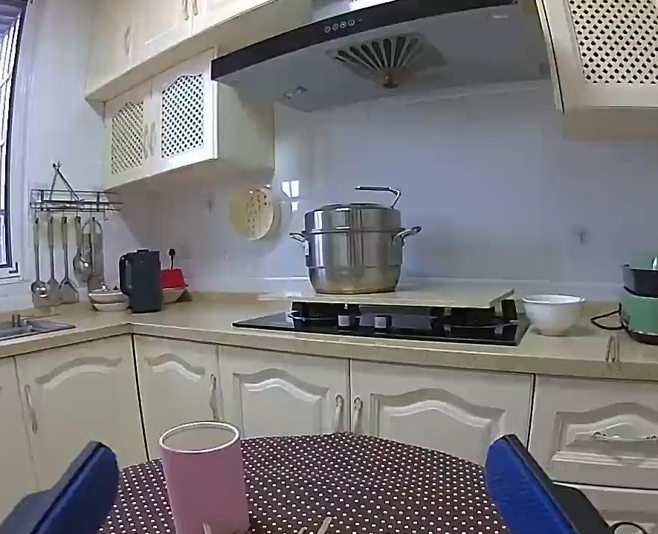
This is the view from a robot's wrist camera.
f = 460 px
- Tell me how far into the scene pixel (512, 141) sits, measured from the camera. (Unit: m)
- 1.35 m from the camera.
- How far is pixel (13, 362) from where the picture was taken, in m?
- Close to 1.09 m.
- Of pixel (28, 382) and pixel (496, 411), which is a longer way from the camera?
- Pixel (28, 382), it's more distant.
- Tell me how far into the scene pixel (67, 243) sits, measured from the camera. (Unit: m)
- About 1.87 m from the camera.
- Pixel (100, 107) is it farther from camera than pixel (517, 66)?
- Yes
